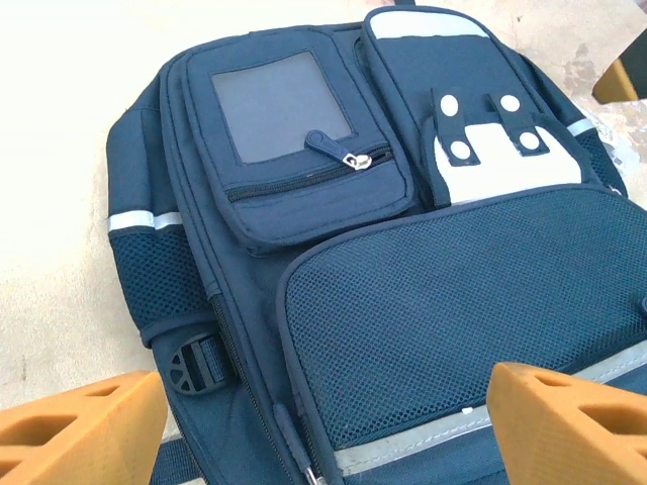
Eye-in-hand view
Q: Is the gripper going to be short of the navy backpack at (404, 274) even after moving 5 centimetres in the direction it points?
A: Yes.
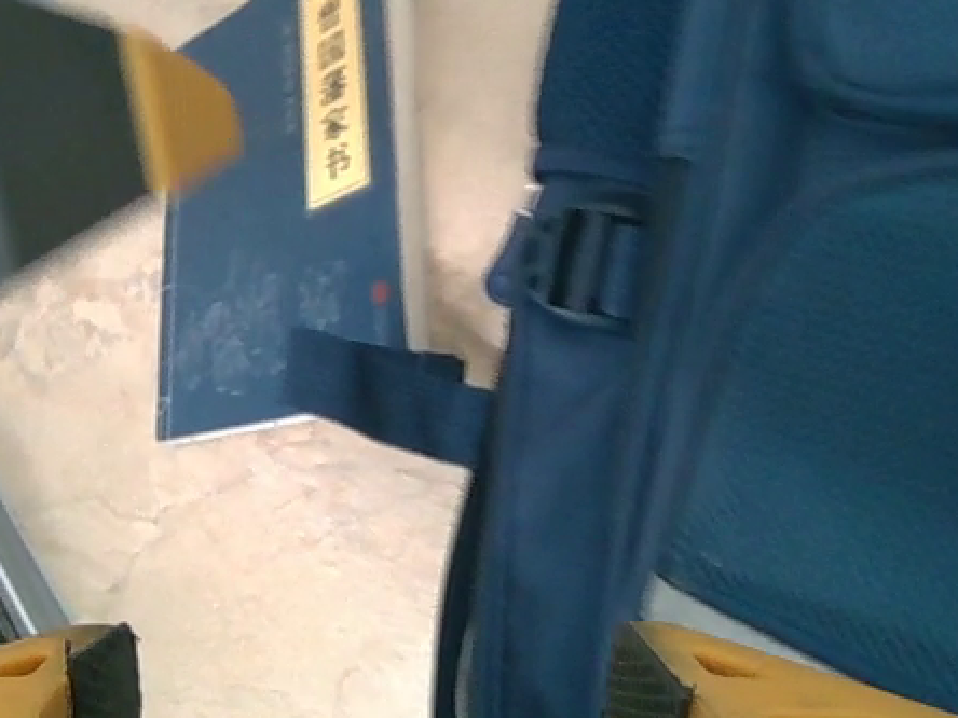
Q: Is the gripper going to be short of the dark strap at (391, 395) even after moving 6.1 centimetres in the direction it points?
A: Yes.
